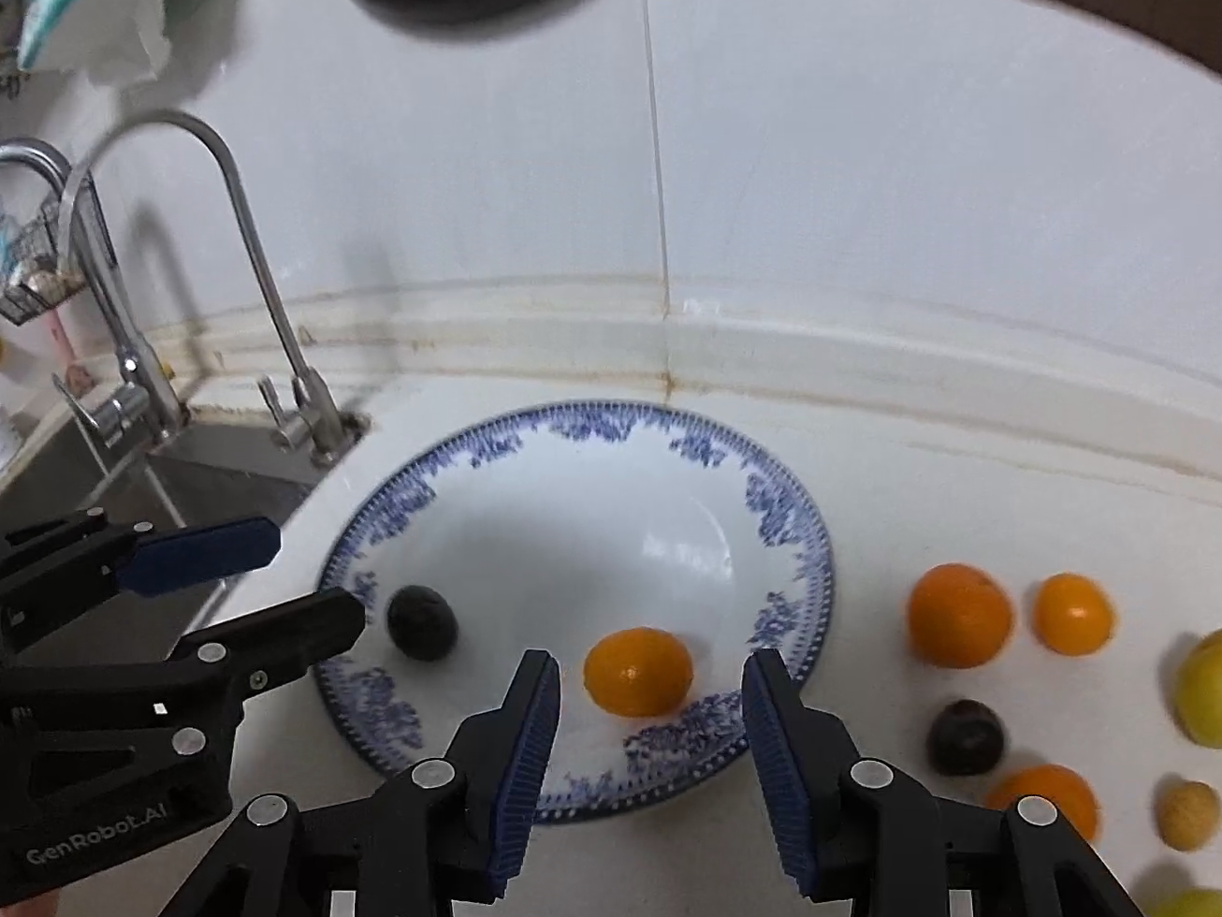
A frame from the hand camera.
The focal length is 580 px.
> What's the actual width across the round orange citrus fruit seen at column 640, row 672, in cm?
Approx. 4 cm
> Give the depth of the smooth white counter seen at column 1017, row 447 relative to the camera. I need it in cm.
Approx. 27 cm
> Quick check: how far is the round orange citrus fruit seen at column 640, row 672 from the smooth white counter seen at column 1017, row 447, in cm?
Approx. 25 cm
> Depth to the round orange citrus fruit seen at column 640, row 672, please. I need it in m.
Approx. 0.17 m
